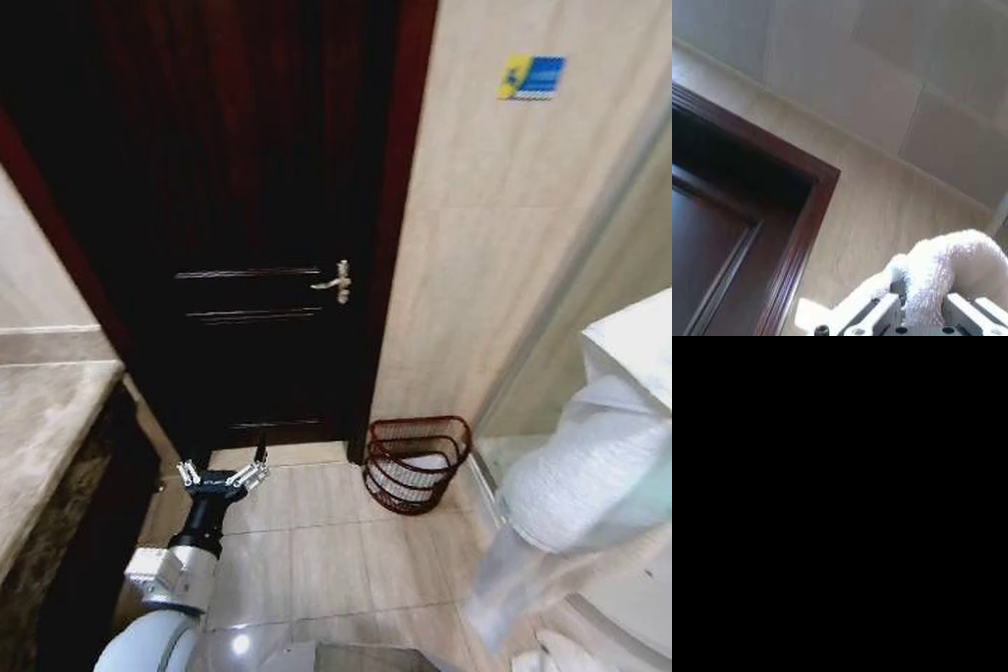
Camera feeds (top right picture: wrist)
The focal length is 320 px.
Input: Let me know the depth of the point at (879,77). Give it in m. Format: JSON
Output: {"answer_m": 1.242}
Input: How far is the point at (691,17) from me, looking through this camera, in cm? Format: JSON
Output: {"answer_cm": 137.1}
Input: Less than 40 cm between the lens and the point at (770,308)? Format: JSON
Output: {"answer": false}
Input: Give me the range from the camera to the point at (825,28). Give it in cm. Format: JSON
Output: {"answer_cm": 123.2}
